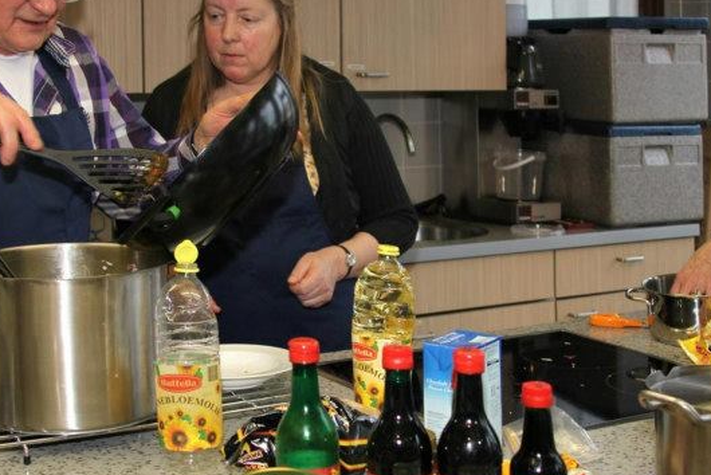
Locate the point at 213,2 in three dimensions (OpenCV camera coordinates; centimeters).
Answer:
(-27, -45, 235)

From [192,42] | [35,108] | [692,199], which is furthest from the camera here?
[692,199]

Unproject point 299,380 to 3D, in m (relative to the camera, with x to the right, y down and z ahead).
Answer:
(-0.06, 0.14, 1.20)

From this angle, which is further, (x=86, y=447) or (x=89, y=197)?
(x=89, y=197)

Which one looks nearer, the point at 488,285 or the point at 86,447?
the point at 86,447

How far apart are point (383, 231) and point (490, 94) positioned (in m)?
1.44

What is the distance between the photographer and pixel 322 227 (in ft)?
8.29

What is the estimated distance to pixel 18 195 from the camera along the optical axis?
1.90 m

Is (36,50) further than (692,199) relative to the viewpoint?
No

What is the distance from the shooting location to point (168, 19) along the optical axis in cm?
311

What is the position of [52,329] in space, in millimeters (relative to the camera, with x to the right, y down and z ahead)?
(-349, 106, 1393)

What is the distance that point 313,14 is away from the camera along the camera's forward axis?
3.33 m

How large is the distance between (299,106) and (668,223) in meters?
1.70

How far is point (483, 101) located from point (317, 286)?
1.69 metres

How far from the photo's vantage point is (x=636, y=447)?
1.53 metres

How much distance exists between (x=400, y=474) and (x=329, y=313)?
1.37 metres

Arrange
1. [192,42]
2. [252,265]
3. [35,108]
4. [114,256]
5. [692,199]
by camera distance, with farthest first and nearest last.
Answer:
1. [692,199]
2. [192,42]
3. [252,265]
4. [35,108]
5. [114,256]

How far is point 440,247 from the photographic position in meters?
3.32

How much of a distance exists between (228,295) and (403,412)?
4.53 ft

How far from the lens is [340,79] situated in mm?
2593

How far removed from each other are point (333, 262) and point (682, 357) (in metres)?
0.70

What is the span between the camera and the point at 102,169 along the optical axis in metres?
1.65

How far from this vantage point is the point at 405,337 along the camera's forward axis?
163 centimetres
